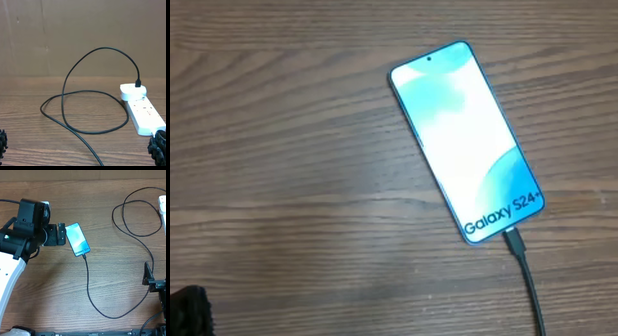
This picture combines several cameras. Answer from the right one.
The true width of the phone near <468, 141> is 3 in.
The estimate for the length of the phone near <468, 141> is 6 in.
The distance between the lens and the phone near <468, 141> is 13 in.
